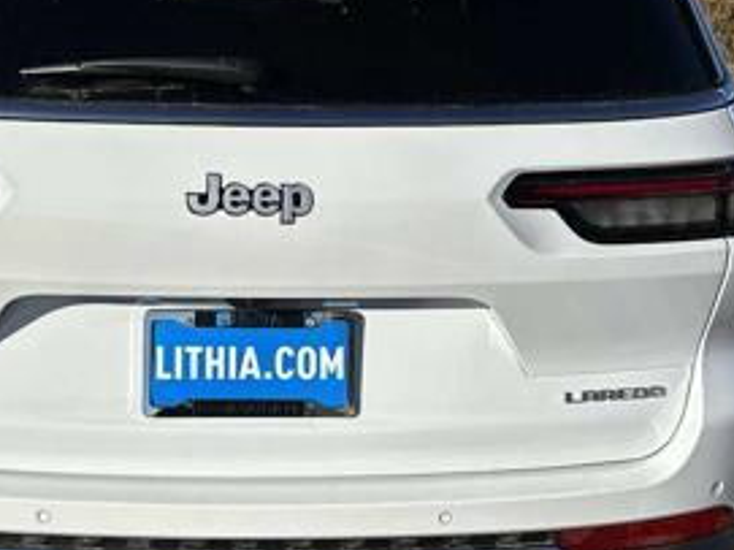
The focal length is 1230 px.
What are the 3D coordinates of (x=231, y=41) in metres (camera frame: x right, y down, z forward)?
(-0.24, -0.41, 2.12)

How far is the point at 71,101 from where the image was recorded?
1.98 m

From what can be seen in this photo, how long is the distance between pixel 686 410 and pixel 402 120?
72 centimetres

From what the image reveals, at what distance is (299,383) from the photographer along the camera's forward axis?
206cm

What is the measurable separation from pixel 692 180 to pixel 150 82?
0.93 meters

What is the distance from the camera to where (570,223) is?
2.06 meters

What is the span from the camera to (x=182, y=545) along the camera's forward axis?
6.77ft

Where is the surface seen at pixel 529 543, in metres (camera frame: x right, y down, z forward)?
(0.27, 0.46, 2.16)

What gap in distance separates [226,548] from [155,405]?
268mm

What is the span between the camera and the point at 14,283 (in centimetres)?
197

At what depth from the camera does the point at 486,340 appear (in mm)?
2091

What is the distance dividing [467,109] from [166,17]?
0.57 m

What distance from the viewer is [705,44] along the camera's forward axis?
2.28 m

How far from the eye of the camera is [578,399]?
2.14 metres

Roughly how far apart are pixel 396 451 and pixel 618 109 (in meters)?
0.69

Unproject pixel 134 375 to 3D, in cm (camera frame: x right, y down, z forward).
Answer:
(-39, 17, 203)

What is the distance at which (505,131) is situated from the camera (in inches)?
80.0

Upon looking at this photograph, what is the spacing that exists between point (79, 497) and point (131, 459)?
10 cm
